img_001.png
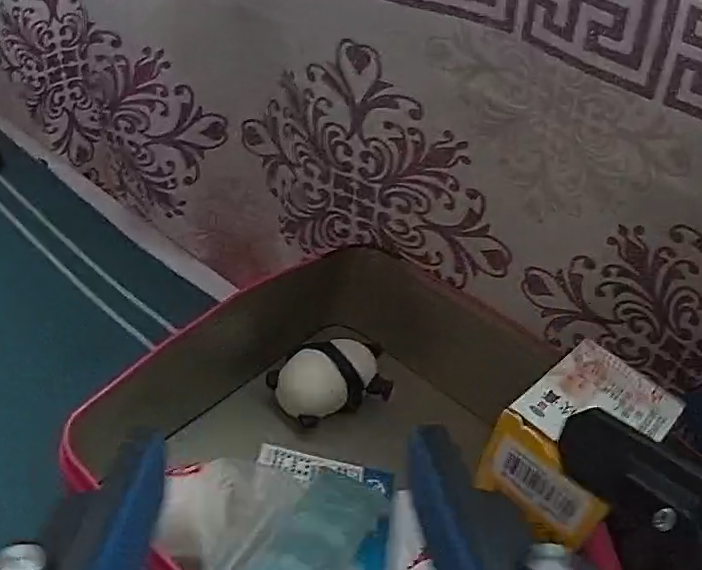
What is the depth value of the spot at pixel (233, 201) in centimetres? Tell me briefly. Somewhere near 33.2 cm.
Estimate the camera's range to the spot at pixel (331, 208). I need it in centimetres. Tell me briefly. Close to 29.5 cm.
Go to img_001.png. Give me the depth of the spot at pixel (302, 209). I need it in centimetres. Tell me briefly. 30.5 cm or so.
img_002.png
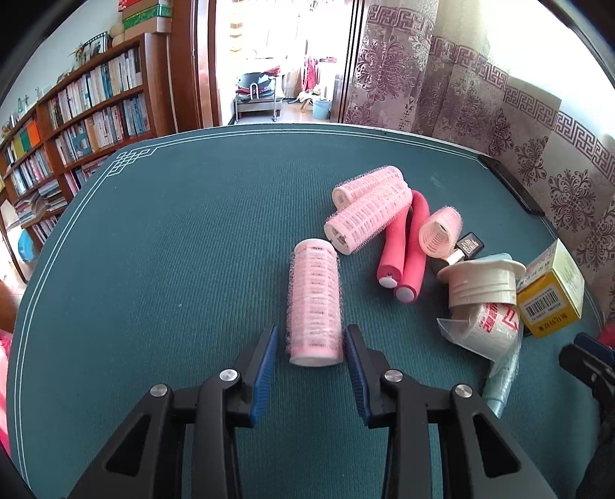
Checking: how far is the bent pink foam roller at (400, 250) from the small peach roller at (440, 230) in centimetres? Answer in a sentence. My estimate is 3.4 cm.
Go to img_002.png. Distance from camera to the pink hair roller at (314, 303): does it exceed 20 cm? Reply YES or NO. NO.
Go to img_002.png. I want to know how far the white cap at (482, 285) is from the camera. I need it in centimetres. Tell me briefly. Roughly 11.1 cm.
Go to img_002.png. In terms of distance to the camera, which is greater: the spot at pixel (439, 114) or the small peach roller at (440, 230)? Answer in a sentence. The spot at pixel (439, 114) is farther.
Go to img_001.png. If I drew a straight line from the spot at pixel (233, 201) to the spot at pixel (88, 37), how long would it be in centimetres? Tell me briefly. Estimated: 12.0 cm.
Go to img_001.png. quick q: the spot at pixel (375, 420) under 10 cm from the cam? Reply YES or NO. NO.
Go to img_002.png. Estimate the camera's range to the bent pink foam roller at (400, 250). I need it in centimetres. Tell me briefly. Depth: 14.7 cm.
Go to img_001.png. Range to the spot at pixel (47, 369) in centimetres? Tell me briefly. Close to 26.6 cm.
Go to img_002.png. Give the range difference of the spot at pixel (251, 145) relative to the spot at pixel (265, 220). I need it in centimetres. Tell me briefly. Just about 8.3 cm.
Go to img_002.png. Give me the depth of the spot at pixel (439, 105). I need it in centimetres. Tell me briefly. Close to 33.9 cm.
